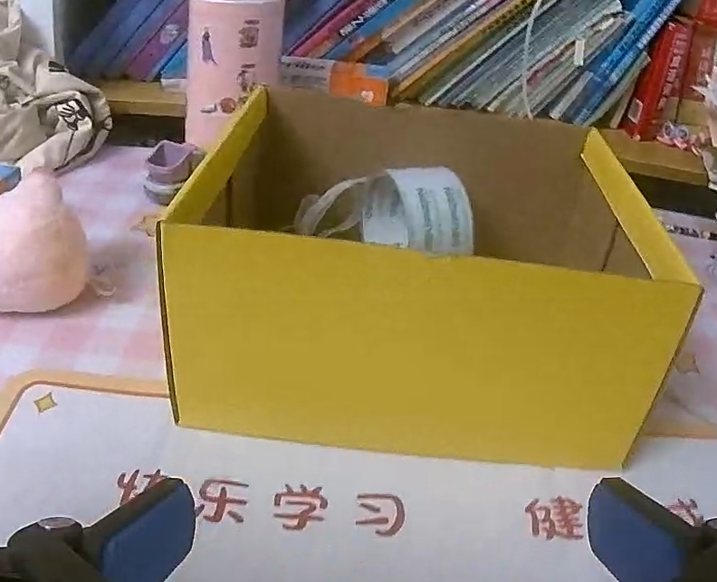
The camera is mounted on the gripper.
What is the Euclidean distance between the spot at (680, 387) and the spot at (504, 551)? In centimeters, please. That's roughly 19.0 centimeters.
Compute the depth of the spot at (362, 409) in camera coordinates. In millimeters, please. Looks like 320 millimeters.
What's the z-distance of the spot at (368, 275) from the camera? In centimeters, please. The spot at (368, 275) sits about 27.9 centimeters away.
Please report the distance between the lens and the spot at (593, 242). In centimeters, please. The camera is 42.0 centimeters from the spot at (593, 242).
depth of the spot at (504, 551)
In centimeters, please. Close to 29.0 centimeters.
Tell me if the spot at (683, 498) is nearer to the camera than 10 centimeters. no
